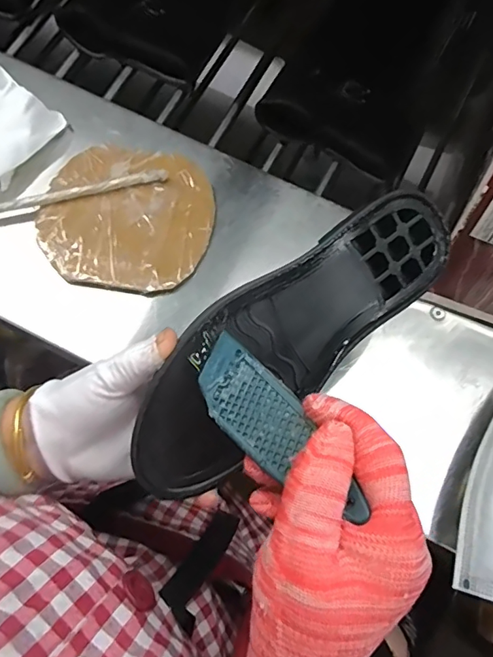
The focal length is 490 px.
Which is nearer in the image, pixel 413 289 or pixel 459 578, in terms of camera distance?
pixel 413 289

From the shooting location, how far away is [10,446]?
30.5 centimetres

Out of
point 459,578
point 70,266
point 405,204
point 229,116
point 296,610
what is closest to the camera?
point 296,610

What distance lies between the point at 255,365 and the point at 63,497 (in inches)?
9.50

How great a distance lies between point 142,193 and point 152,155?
4.2 centimetres

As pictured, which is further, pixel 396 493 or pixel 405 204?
pixel 405 204

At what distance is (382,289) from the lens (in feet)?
0.96

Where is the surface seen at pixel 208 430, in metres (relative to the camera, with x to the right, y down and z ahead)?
(-0.021, 0.059, 0.282)

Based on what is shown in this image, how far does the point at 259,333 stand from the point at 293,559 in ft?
0.43

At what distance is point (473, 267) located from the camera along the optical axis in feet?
1.24

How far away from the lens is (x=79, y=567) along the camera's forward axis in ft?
0.82

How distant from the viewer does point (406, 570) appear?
0.18 metres

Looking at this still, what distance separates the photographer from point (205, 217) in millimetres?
460

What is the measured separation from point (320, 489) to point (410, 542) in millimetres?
40

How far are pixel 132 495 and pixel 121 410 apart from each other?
0.530ft

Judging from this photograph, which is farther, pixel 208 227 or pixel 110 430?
pixel 208 227

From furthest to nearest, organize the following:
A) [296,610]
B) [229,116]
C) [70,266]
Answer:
[229,116] > [70,266] > [296,610]

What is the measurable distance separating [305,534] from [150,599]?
0.14 metres

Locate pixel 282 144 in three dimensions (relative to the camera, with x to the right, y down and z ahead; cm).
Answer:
(4.0, -19.9, 53.7)

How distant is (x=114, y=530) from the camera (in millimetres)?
386

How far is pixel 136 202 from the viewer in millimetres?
461

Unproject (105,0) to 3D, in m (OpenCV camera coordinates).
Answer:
(-0.150, -0.351, 0.548)

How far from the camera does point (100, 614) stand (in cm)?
24.4
